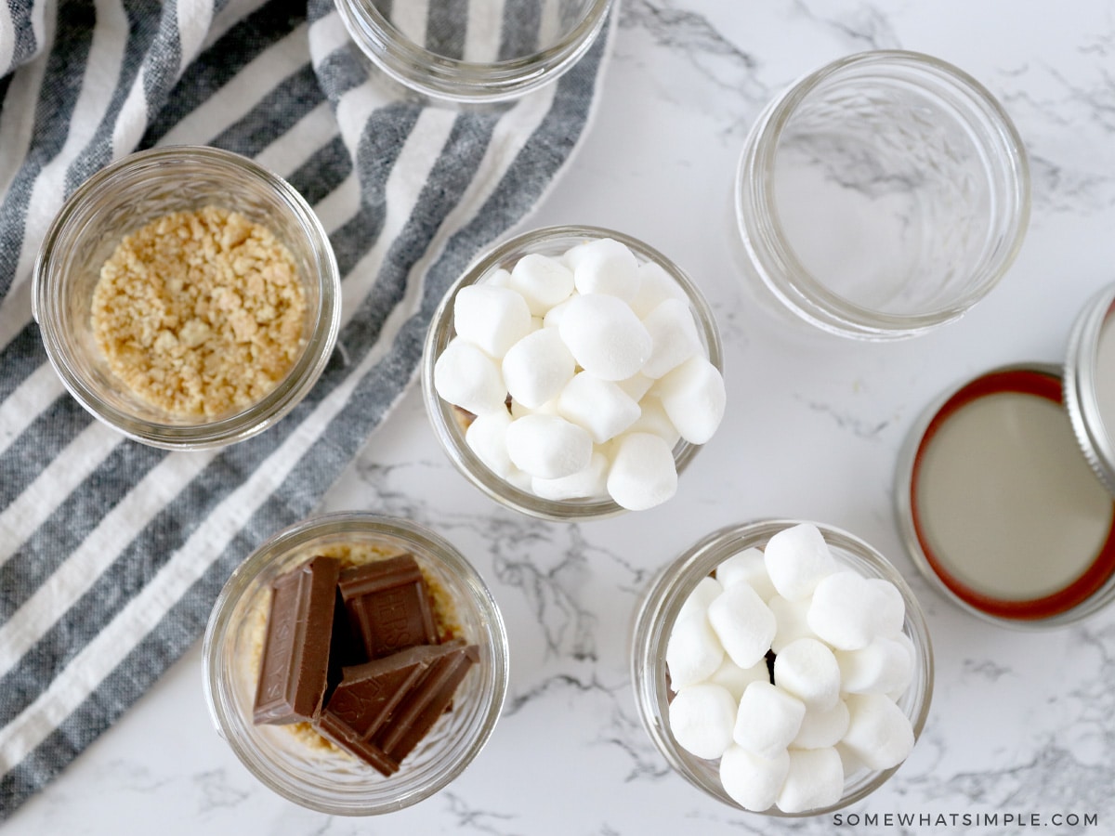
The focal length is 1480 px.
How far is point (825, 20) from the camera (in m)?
0.385
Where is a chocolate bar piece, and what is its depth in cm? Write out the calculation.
Position in the image: (297, 643)
Edges: (281, 723), (316, 557)
Apparent size = sqrt((316 - 281)**2 + (723 - 557)**2) = 170 px
Actual size ~ 3.8 cm
Distance = focal length * actual size / apparent size = 1480 * 3.8 / 170 = 33.1 cm
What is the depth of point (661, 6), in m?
0.380
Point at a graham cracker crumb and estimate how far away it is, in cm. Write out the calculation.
Position in the image: (200, 311)
Edges: (90, 318), (305, 305)
Apparent size = sqrt((305 - 90)**2 + (318 - 305)**2) = 215 px
Actual size ~ 5.2 cm
Distance = focal length * actual size / apparent size = 1480 * 5.2 / 215 = 35.8 cm
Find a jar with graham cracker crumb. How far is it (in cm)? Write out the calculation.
Position in the image: (186, 297)
Edges: (55, 219), (320, 373)
Apparent size = sqrt((320 - 55)**2 + (373 - 219)**2) = 306 px
Actual size ~ 7.4 cm
Distance = focal length * actual size / apparent size = 1480 * 7.4 / 306 = 35.8 cm
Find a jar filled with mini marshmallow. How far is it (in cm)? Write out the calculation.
Position in the image: (782, 667)
Edges: (647, 593), (916, 738)
Apparent size = sqrt((916 - 647)**2 + (738 - 593)**2) = 306 px
Actual size ~ 6.6 cm
Distance = focal length * actual size / apparent size = 1480 * 6.6 / 306 = 31.9 cm
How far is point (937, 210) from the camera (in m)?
0.382
